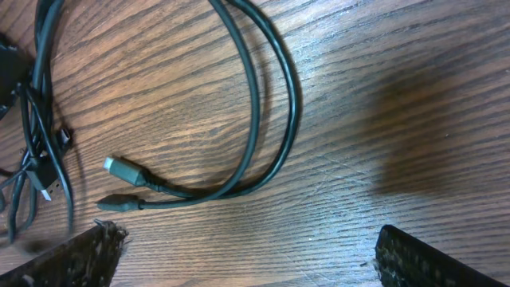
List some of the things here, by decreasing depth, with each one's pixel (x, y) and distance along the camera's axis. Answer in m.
1. black cable bundle: [35, 94], 0.160 m
2. black cable bundle: [137, 175], 0.155 m

